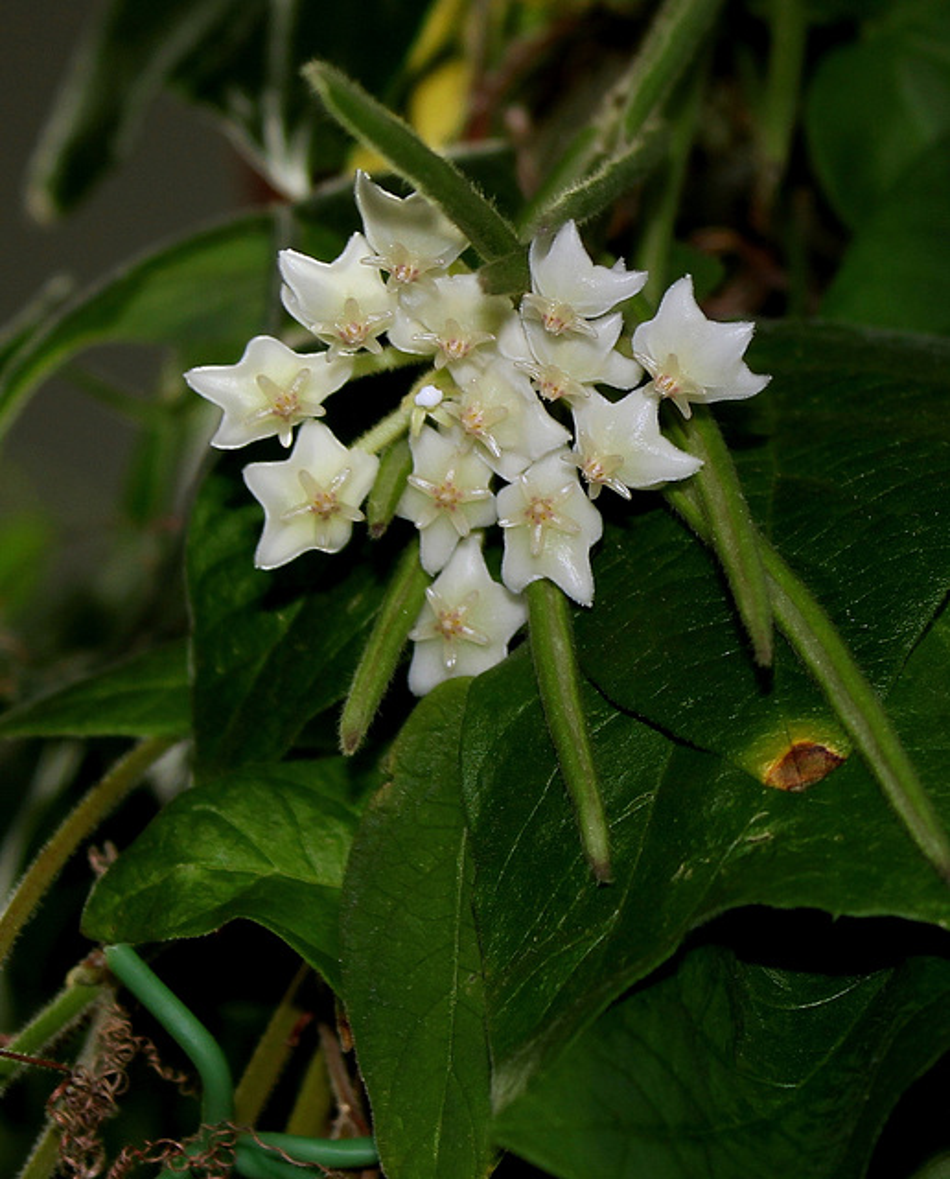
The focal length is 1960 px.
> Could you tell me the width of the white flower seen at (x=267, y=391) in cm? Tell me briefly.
The span of the white flower seen at (x=267, y=391) from edge to edge is 1.5 centimetres.
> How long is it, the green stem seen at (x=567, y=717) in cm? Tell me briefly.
Taking its longest dimension, the green stem seen at (x=567, y=717) measures about 2.9 centimetres.
